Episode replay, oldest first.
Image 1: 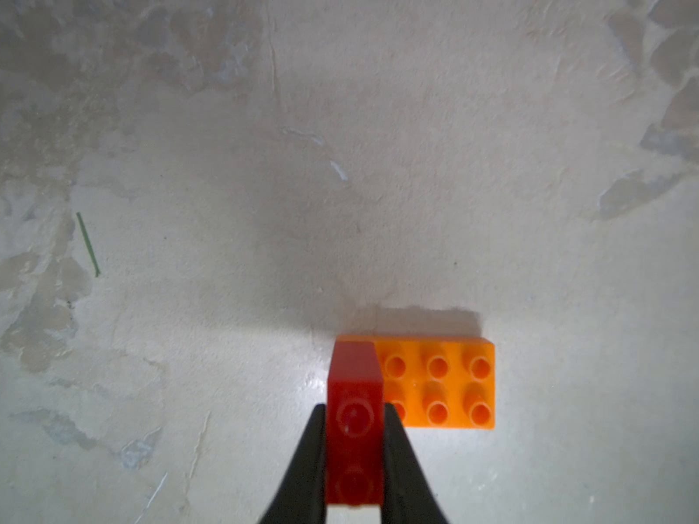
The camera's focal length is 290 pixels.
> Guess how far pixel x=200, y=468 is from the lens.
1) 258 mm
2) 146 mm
2)
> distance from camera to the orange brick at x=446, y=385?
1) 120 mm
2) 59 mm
1)
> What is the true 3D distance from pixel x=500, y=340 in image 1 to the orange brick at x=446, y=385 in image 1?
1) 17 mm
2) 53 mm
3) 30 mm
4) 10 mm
3)
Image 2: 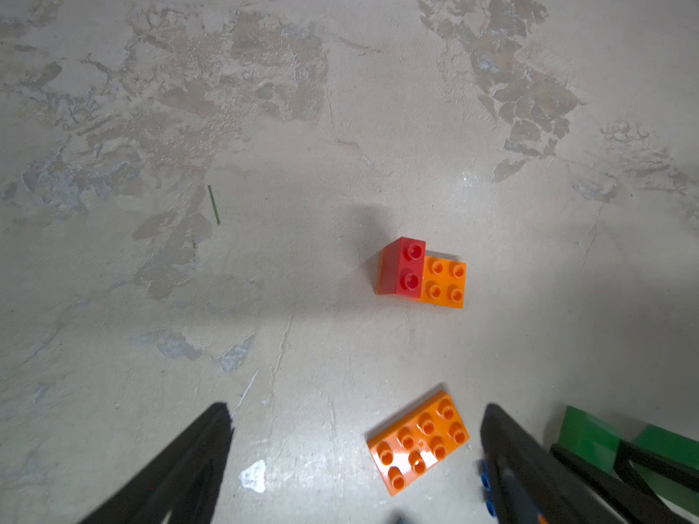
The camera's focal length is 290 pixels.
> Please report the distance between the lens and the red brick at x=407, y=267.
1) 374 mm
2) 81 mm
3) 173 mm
3)
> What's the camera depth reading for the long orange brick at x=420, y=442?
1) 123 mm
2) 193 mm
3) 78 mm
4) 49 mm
2)
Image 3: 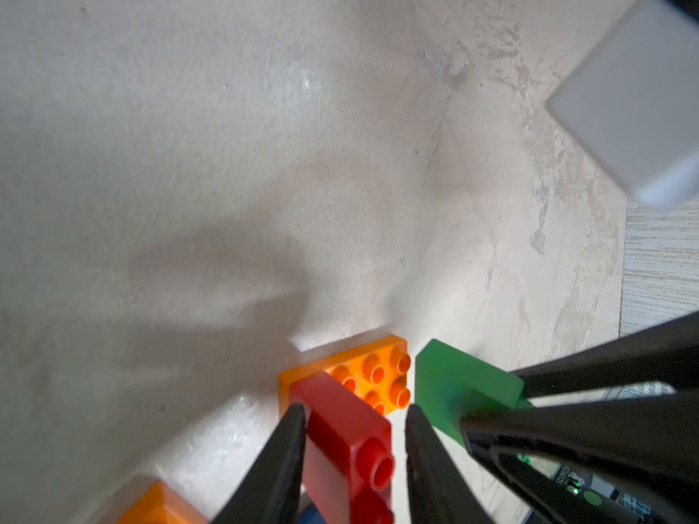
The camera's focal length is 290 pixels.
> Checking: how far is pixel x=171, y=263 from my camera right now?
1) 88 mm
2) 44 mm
1)
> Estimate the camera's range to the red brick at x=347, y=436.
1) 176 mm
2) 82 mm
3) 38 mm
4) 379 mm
2)
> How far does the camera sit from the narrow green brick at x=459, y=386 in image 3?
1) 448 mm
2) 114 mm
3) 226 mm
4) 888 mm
2)
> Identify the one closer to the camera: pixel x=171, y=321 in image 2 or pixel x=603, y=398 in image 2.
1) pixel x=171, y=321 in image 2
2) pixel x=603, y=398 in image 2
1)
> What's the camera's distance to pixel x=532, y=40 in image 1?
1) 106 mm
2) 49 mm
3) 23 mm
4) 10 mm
1)
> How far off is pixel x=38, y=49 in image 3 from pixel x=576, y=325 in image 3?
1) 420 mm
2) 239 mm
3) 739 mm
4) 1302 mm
1)
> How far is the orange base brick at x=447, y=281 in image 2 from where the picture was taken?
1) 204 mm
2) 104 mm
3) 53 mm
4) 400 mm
1)
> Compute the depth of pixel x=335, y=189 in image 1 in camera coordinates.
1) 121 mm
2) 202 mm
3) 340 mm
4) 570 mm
1)
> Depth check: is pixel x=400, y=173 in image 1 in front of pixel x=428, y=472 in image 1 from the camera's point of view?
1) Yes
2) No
1)
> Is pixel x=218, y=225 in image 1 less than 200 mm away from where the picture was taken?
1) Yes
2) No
1)
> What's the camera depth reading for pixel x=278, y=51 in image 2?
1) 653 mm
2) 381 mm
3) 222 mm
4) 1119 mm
3)
